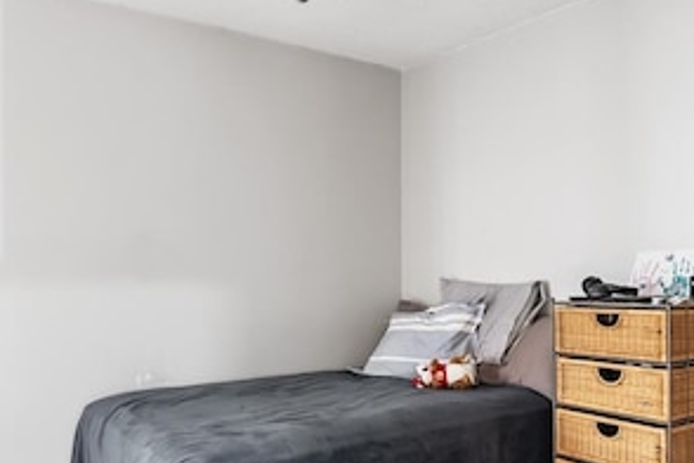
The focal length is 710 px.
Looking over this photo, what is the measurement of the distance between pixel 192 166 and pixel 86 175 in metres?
0.50

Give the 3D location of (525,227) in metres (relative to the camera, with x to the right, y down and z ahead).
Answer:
(0.88, -0.01, 3.46)

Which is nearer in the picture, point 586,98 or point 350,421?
point 350,421

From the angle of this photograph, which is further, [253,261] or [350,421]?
[253,261]

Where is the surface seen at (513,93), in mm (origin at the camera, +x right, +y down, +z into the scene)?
(835, -680, 3553)

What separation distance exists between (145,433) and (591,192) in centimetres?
212

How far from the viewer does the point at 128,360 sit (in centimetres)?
322

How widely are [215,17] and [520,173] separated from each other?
164 cm

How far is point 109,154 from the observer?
128 inches

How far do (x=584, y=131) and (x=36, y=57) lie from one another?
2398 mm

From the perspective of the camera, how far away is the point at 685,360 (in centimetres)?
236

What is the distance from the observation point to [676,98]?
2833 mm

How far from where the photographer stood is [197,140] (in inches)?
137

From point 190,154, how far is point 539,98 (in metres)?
1.70

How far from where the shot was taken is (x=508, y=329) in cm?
319

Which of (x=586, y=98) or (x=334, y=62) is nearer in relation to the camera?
(x=586, y=98)

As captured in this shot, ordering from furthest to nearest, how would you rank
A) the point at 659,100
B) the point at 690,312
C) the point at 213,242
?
the point at 213,242
the point at 659,100
the point at 690,312

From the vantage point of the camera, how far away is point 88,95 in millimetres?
3212

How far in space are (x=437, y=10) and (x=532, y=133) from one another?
2.40 feet

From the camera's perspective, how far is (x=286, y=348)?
3683 mm

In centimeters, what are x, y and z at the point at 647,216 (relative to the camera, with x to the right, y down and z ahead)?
(126, -6, 290)

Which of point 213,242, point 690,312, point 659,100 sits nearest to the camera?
point 690,312

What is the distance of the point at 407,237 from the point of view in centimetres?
417
